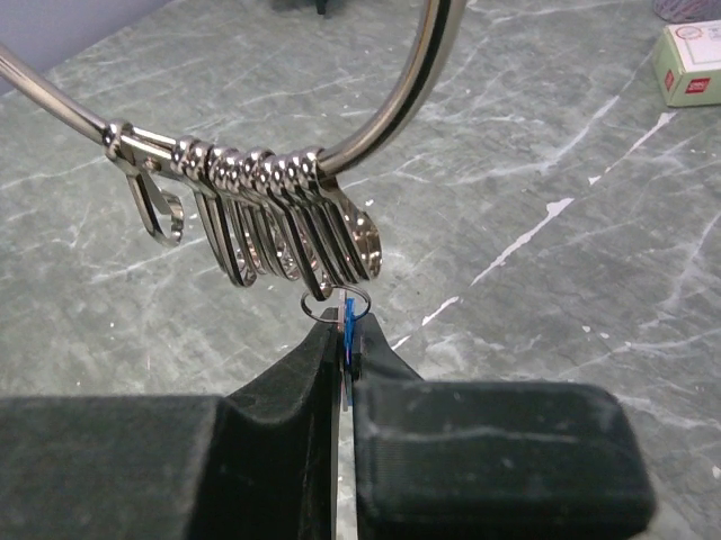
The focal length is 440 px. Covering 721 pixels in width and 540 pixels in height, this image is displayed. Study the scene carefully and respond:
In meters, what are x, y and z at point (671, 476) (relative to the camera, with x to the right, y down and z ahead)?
(0.158, 0.109, 0.228)

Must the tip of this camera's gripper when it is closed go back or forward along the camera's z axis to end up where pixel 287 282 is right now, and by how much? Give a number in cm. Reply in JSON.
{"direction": "forward", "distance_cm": 16.8}

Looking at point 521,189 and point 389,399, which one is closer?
point 389,399

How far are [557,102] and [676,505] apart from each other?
0.29 metres

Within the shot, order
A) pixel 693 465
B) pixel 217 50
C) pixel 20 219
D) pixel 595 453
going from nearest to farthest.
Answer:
pixel 595 453 → pixel 693 465 → pixel 20 219 → pixel 217 50

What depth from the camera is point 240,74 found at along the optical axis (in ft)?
1.44

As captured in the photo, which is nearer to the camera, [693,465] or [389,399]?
[389,399]

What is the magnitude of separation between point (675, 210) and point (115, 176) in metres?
0.45

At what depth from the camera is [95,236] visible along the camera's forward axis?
36.5 cm

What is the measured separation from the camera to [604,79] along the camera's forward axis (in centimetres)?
36.5

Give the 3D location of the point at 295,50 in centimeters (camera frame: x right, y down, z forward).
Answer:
(-7.4, -21.8, 44.3)

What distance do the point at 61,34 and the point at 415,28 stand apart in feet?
1.32

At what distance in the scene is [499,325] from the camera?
0.28 metres

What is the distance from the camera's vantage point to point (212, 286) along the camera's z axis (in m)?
0.33

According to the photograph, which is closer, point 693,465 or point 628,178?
point 693,465

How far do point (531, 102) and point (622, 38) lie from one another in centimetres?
11.1

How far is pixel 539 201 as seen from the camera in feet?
1.04

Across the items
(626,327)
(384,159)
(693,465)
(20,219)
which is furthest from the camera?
(20,219)

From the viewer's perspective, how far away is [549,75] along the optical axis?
1.234ft

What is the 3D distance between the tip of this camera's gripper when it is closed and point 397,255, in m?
0.17

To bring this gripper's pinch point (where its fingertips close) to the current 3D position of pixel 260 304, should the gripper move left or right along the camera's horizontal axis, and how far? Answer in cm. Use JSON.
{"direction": "left", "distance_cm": 7.3}

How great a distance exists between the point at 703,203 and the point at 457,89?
0.675ft

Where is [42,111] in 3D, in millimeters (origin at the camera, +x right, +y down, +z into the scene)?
(-341, -162, 457)

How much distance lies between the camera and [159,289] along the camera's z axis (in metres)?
0.33

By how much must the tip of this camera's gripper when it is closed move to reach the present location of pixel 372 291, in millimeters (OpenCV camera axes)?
(5, 0, 155)

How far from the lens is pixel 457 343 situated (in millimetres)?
278

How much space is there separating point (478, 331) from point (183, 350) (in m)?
0.20
